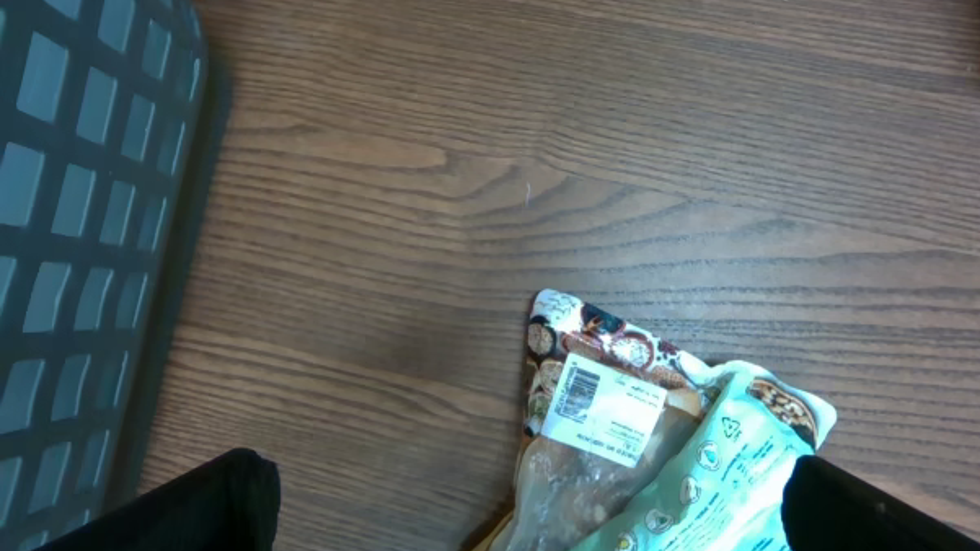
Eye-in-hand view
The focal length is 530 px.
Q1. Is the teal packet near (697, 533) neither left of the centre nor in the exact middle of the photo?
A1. yes

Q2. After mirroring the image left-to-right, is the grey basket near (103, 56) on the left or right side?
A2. right

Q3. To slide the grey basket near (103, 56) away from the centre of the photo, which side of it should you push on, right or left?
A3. right

